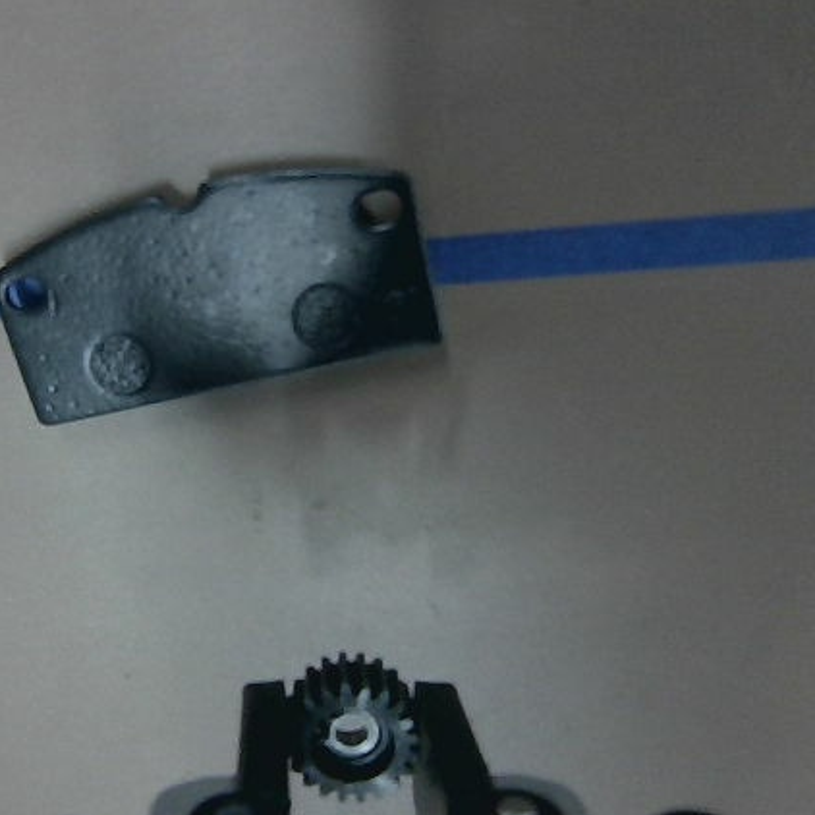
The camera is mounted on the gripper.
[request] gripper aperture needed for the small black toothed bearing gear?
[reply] 1.8 cm.
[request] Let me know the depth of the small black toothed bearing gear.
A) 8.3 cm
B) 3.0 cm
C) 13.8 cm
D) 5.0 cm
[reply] C
